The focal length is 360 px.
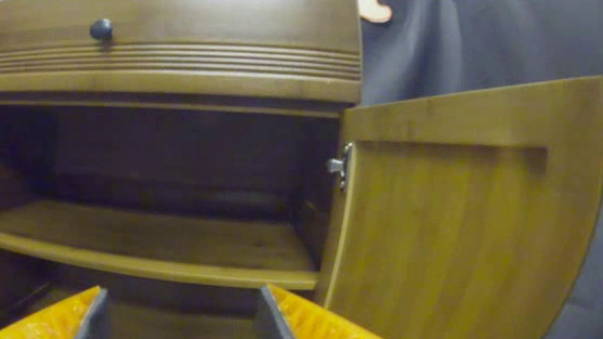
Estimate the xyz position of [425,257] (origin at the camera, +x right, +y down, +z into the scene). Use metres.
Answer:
(0.091, 0.067, 0.227)

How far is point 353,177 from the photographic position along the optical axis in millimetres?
354

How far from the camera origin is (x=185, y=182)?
640 millimetres

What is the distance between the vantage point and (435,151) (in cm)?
22.8

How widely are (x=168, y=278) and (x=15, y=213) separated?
328 millimetres

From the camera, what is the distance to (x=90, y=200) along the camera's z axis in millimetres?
588

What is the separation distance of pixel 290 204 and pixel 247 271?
276 millimetres

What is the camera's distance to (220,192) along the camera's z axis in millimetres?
653

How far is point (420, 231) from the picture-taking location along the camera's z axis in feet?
0.782

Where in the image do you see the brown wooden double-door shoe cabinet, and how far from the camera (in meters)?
(148, 41), 0.316 meters

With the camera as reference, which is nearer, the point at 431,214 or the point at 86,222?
the point at 431,214

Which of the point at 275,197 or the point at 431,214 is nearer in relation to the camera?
the point at 431,214

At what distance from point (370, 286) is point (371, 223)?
6.3 centimetres

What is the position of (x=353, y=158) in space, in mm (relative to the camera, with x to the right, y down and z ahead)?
(54, -12, 351)

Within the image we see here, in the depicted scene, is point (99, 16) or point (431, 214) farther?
point (99, 16)

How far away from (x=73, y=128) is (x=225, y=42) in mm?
462

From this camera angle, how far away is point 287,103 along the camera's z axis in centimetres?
35.6

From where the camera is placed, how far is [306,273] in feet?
1.413
